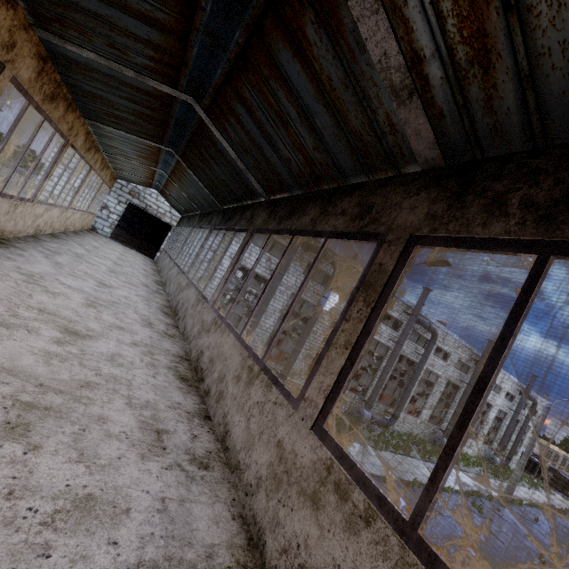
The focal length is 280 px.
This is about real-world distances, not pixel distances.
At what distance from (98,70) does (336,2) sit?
3.84m

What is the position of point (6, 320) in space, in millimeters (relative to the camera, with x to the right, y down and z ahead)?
(-2808, 364, 2875)

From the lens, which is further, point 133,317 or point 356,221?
point 133,317

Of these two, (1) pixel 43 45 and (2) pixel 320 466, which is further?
(1) pixel 43 45

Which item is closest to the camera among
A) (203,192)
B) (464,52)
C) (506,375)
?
(464,52)

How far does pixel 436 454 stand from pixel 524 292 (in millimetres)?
32145

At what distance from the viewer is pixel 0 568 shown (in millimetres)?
1155

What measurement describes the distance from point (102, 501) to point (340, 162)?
3197 mm

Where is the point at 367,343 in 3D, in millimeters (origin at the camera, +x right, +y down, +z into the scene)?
(566, 402, 1937)

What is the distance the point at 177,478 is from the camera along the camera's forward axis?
206 cm

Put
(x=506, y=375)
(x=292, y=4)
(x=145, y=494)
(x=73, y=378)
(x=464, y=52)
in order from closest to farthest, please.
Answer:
(x=464, y=52)
(x=145, y=494)
(x=292, y=4)
(x=73, y=378)
(x=506, y=375)

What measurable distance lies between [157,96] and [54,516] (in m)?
5.01

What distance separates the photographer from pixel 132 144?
24.1 feet

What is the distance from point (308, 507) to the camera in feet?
5.56

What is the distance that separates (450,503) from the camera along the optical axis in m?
17.4

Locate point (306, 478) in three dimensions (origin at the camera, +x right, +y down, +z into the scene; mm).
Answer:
(137, 1224, 1792)

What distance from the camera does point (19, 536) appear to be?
1.28 meters

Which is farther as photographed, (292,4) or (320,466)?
(292,4)

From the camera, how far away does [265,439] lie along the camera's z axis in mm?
2252

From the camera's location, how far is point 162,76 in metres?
3.73

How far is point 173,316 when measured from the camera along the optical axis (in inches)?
254

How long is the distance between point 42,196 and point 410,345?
94.4 ft

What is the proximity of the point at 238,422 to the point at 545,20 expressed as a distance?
3204 millimetres
